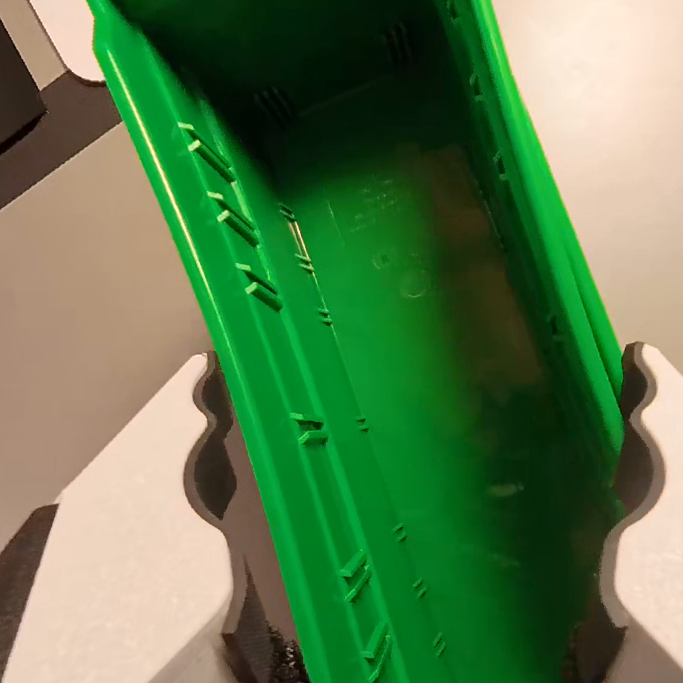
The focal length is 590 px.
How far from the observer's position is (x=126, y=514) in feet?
0.286

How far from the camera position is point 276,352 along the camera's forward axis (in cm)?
17.8

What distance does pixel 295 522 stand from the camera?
0.149 meters

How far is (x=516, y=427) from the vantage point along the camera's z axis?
20.7 cm

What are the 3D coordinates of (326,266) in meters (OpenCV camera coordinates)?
(-0.003, -0.027, 0.239)

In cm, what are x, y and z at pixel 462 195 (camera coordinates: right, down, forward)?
(4.8, -5.4, 22.6)

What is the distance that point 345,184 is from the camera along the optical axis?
24.2 cm

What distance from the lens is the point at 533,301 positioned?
0.629 ft

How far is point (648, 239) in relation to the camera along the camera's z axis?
288 mm

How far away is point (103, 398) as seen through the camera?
14.62 inches

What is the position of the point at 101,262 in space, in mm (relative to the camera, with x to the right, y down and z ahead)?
(-138, -43, 381)

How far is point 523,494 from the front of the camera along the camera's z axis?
0.203 meters
